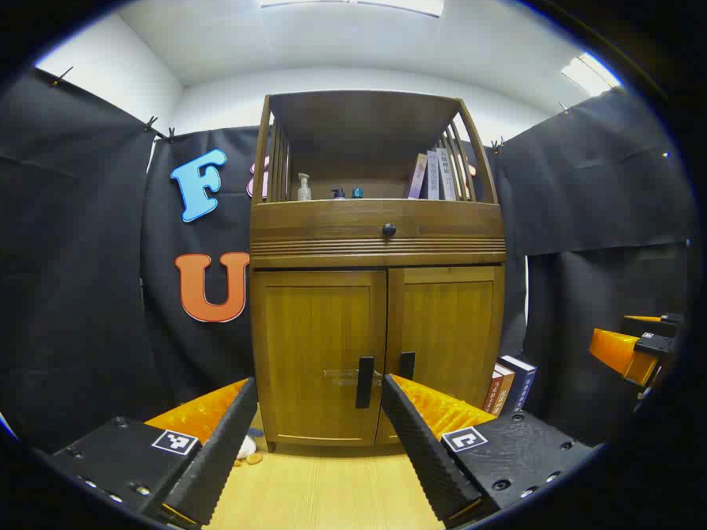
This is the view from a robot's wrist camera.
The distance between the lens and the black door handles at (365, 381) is 441mm.
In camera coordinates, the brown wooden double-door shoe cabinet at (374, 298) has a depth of 474mm.
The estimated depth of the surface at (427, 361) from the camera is 482mm.
